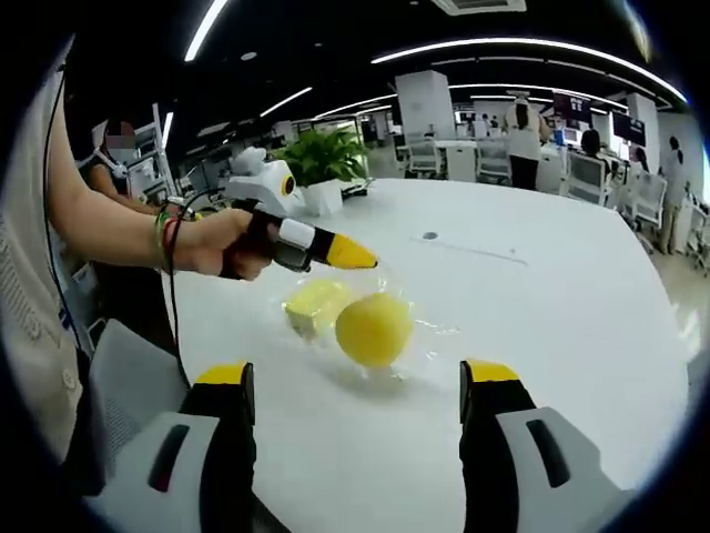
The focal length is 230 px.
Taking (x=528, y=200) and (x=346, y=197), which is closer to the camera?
(x=528, y=200)

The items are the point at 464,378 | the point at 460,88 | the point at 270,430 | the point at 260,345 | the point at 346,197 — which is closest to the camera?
the point at 464,378

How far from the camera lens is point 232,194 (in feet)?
0.72

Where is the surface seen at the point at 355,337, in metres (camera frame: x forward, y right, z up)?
(0.240, -0.001, -0.079)

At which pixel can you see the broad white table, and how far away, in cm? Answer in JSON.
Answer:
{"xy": [533, 322], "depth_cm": 27.2}

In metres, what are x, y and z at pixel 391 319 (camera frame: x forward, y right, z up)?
(0.232, 0.035, -0.058)

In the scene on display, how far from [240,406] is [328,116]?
6.28m

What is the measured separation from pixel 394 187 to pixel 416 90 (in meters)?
4.97

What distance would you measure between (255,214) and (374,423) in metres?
0.26

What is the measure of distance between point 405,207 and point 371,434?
71.3 centimetres

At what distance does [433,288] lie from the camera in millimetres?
400

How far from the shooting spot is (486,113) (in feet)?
14.35

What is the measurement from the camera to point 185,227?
0.20 m

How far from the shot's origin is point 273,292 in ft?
1.59

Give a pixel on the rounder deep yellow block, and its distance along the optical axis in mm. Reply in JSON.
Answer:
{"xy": [374, 329], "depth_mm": 231}

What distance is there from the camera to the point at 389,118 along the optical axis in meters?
4.90

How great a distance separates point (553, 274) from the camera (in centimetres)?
34.0

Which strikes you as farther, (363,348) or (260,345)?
(260,345)

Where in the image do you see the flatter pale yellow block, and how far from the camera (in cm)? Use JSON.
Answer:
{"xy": [314, 302], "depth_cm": 36.3}

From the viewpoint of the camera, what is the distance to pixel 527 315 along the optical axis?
28.5 cm

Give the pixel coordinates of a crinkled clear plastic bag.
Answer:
(416, 328)

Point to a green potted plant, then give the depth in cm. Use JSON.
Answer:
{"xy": [322, 167], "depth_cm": 74.1}
